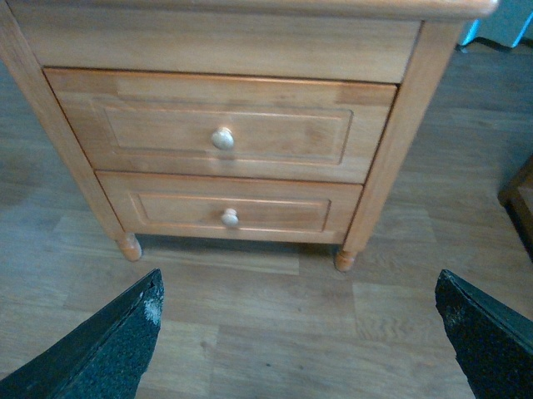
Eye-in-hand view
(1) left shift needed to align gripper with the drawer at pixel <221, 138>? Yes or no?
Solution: Yes
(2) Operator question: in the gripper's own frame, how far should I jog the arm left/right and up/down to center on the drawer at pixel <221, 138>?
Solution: Left by 61 mm, down by 55 mm.
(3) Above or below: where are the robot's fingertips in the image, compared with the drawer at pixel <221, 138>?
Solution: Below.
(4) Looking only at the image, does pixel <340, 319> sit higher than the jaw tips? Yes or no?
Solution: No.
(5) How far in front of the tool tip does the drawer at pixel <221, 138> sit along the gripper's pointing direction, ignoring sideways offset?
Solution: Approximately 288 mm.
